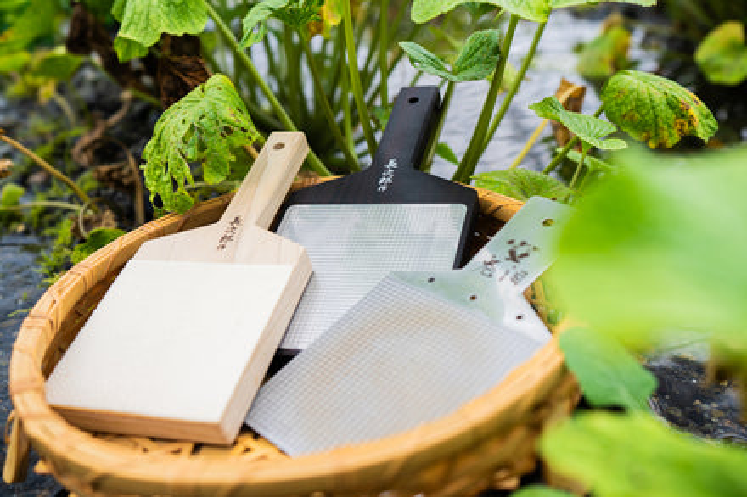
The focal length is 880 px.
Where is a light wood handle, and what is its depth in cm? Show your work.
Location: (267, 180)
Edge pixels: (240, 223), (299, 133)
Apparent size = sqrt((299 - 240)**2 + (223 - 133)**2) = 108 px
Real size ~ 7.2 cm
Depth = focal length * real size / apparent size = 880 * 7.2 / 108 = 58.7 cm
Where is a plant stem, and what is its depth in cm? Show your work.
Location: (486, 111)
Edge pixels: (462, 182), (516, 16)
Apparent size = sqrt((516 - 462)**2 + (182 - 16)**2) = 175 px
Real size ~ 13.5 cm
Depth = focal length * real size / apparent size = 880 * 13.5 / 175 = 67.9 cm
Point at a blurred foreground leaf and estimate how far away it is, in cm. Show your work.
Location: (606, 370)
Edge pixels: (562, 335), (647, 404)
Apparent size = sqrt((647 - 562)**2 + (404 - 335)**2) = 109 px
Real size ~ 5.0 cm
Depth = focal length * real size / apparent size = 880 * 5.0 / 109 = 40.4 cm
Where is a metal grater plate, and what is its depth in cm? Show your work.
Location: (386, 372)
Edge pixels: (247, 423), (535, 318)
Apparent size = sqrt((535 - 247)**2 + (423 - 318)**2) = 307 px
Real size ~ 16.1 cm
Depth = focal length * real size / apparent size = 880 * 16.1 / 307 = 46.1 cm
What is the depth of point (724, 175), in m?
0.307
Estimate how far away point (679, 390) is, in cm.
58.1
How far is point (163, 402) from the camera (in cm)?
44.3
